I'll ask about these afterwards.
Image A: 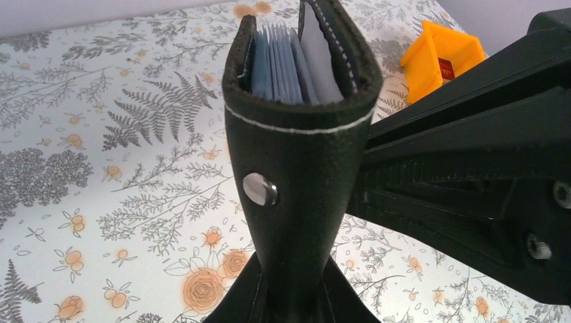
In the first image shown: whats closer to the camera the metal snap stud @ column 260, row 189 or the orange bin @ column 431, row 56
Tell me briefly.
The metal snap stud.
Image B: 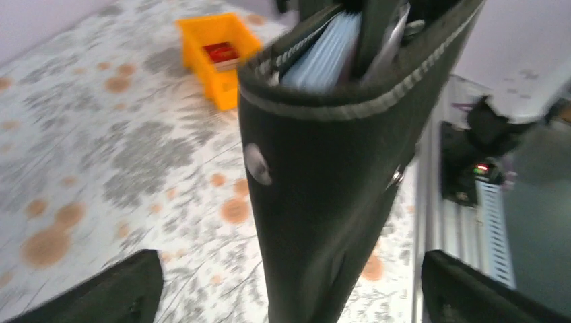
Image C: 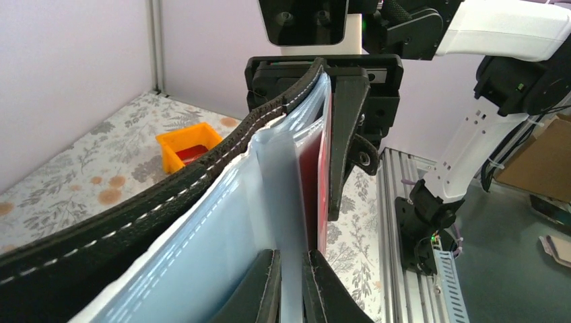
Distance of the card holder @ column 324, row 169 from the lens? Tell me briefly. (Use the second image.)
Its depth is about 0.052 meters.
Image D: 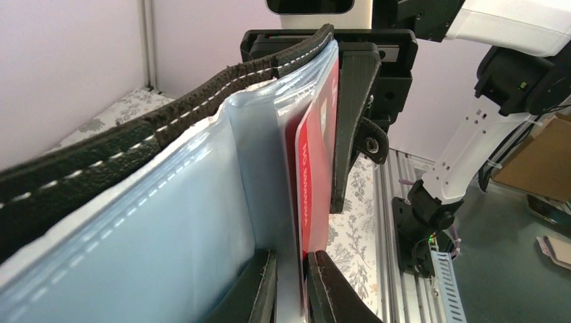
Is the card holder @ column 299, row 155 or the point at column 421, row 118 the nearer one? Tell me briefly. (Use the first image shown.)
That would be the card holder @ column 299, row 155.
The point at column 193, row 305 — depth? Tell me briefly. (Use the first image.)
Depth: 0.290 meters.
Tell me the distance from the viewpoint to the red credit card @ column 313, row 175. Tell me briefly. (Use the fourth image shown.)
Looks like 0.095 meters.
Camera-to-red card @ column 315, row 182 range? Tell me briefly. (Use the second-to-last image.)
The depth is 0.108 meters.
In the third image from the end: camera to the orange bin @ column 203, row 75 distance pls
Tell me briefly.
That's 0.501 meters.
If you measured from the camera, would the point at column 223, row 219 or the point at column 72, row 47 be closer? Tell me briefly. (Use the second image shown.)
It's the point at column 223, row 219.
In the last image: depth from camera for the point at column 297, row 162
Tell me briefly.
Close to 0.080 meters.
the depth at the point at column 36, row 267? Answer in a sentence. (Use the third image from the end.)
The camera is 0.318 meters from the point at column 36, row 267.
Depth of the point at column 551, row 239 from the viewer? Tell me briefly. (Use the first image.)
Maybe 0.077 meters.
